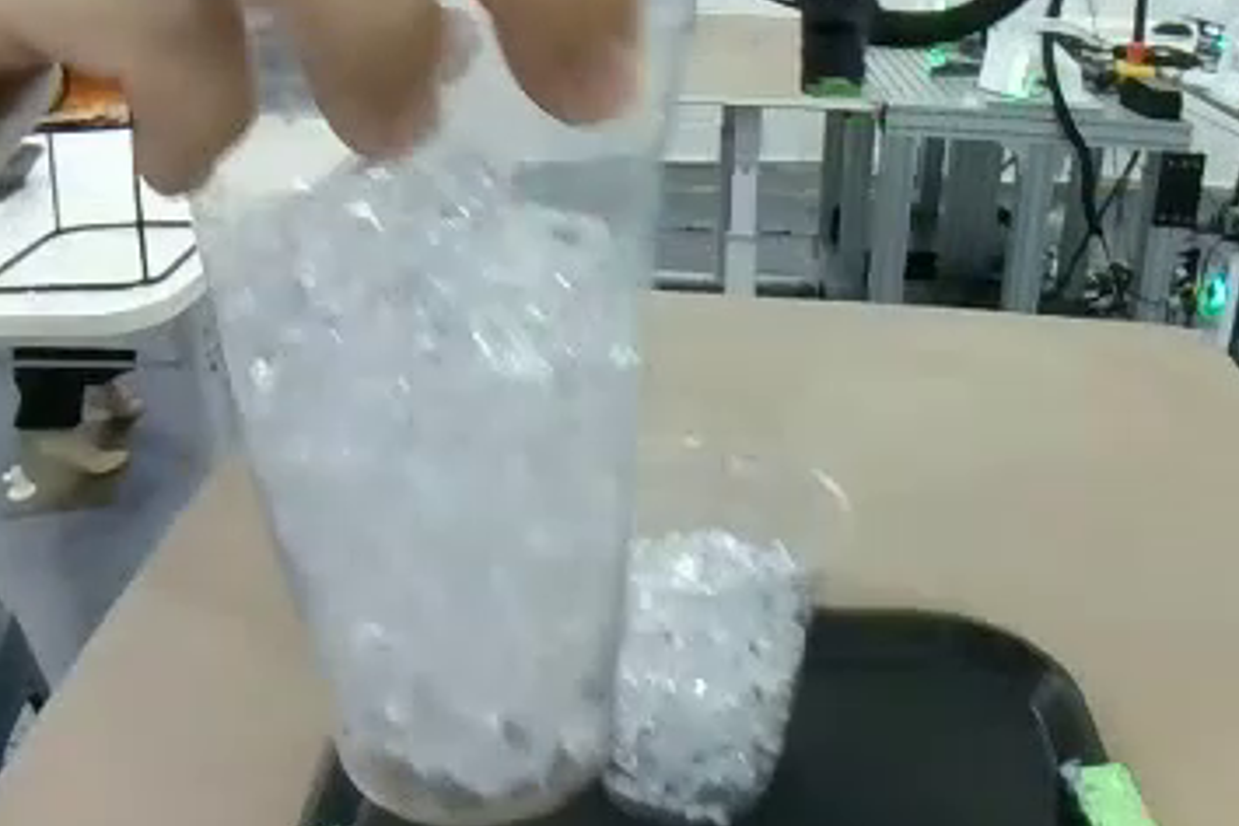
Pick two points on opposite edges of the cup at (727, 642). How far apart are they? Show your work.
Actual size ≈ 12.0 cm
Edges: (707, 825), (748, 456)
Size in pixels = √((748 - 707)² + (825 - 456)²) = 371 px
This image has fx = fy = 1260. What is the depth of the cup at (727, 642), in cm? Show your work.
Distance = focal length × actual size / size in pixels = 1260 × 12.0 / 371 = 40.8 cm
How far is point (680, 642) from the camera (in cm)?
36.6
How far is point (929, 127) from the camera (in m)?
2.27
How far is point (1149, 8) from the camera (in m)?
2.73
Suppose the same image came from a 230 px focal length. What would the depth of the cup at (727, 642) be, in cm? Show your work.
Distance = focal length × actual size / size in pixels = 230 × 12.0 / 371 = 7.4 cm
